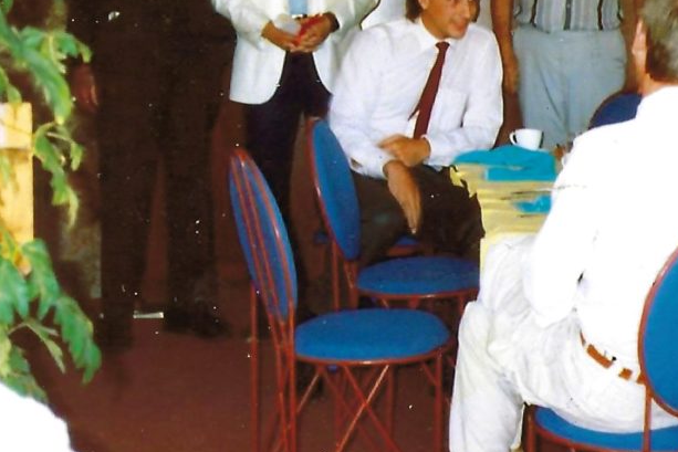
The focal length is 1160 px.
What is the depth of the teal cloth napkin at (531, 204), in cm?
264.5
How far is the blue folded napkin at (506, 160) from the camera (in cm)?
311.7
